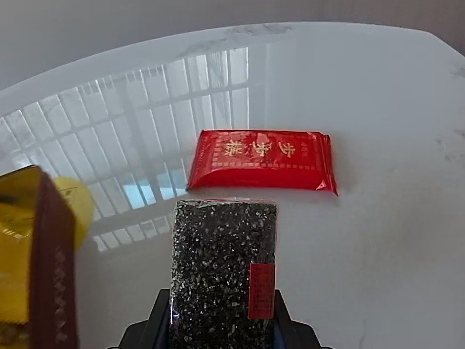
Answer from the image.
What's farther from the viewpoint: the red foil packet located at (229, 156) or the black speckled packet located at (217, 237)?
It would be the red foil packet.
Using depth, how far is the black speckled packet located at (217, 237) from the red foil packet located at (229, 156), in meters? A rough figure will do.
About 0.13 m.
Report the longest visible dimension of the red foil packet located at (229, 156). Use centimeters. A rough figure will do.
I'd guess 10 cm.
